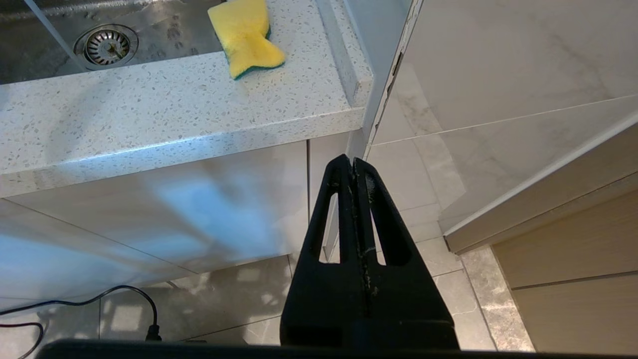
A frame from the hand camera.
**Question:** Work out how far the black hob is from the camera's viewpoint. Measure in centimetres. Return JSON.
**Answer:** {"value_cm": null}

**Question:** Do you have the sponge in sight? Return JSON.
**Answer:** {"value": true}

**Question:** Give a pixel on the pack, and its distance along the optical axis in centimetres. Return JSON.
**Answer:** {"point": null, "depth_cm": null}

